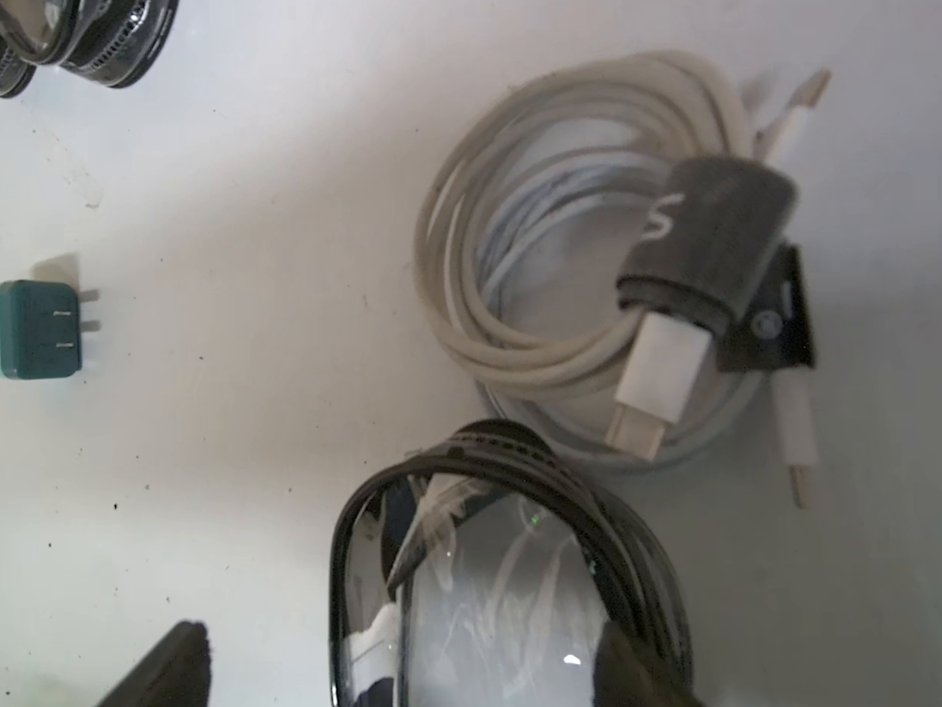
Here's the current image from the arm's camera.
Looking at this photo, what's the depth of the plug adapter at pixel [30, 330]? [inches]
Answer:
roughly 8.7 inches
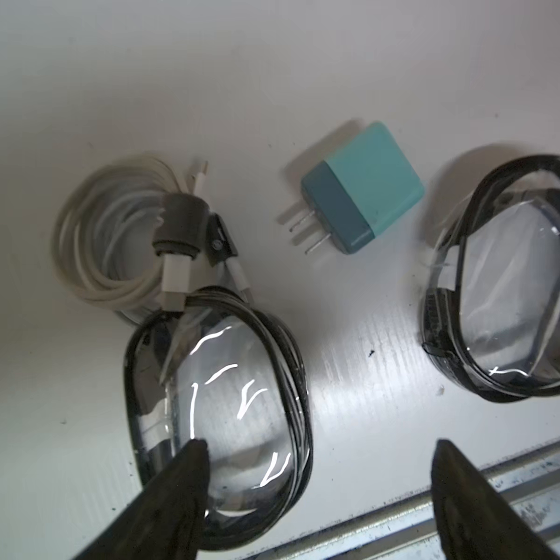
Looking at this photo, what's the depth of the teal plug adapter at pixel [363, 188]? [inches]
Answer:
roughly 5.5 inches
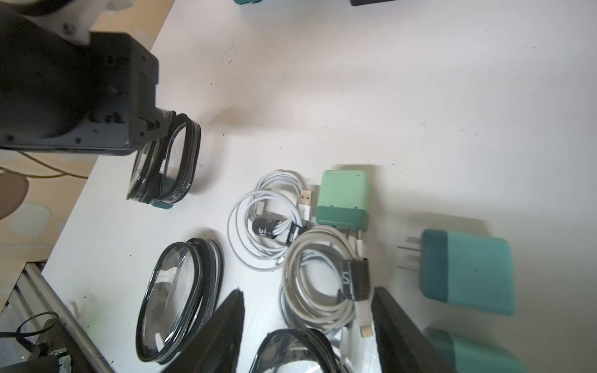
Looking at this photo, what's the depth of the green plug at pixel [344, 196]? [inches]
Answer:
roughly 6.7 inches
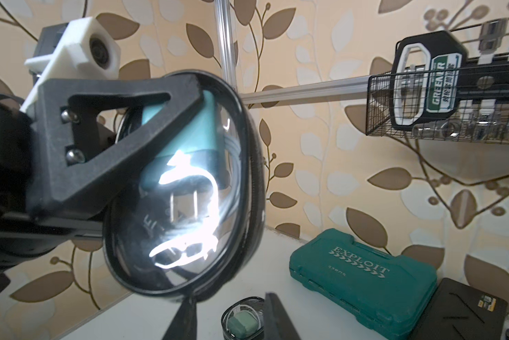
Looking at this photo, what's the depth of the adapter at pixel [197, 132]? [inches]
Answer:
roughly 4.5 inches
